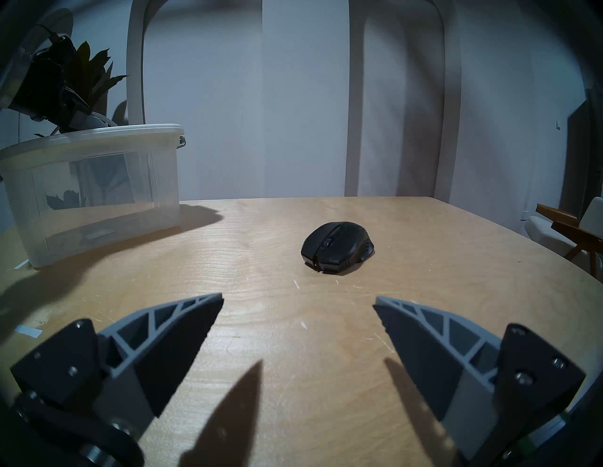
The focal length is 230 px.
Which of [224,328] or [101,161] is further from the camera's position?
[101,161]

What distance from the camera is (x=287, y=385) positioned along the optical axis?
12.6 centimetres

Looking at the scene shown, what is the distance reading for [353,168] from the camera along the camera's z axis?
161.8cm

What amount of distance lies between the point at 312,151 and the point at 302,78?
1.350ft

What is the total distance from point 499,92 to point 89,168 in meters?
2.262

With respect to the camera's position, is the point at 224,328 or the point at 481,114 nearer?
the point at 224,328

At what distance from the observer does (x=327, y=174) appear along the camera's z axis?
1.414 meters

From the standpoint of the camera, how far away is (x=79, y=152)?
231 millimetres

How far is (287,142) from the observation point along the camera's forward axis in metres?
1.330

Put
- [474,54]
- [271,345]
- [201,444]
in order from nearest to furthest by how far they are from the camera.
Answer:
[201,444]
[271,345]
[474,54]

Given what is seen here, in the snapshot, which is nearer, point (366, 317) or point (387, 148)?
point (366, 317)

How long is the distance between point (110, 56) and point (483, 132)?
97.71 inches

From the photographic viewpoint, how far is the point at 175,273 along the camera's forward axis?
246mm

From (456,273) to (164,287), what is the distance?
1.033 feet

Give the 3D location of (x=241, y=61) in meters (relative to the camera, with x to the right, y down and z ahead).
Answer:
(-0.353, -1.070, 1.303)

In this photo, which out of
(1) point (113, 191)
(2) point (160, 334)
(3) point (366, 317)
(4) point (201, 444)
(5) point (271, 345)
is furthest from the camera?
(1) point (113, 191)

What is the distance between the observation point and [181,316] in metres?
0.080

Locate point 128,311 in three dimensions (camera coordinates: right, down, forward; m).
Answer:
(-0.149, 0.069, 0.182)

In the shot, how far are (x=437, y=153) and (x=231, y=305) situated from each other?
1947 millimetres

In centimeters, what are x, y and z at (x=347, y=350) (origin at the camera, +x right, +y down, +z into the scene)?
(3.3, 8.1, 15.0)

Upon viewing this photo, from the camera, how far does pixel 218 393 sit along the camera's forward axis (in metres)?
0.120

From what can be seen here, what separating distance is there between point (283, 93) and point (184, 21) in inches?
33.73

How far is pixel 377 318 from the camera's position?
0.179m
